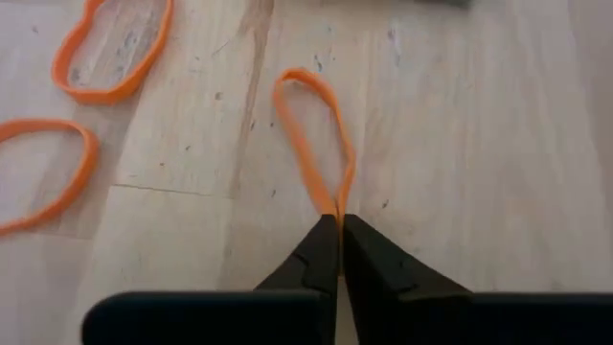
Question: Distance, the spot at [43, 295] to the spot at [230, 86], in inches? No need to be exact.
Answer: 4 in

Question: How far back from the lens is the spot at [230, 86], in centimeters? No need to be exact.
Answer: 13 cm

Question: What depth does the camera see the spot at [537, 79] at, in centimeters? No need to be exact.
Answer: 14 cm

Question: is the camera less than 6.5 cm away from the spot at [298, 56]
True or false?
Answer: false

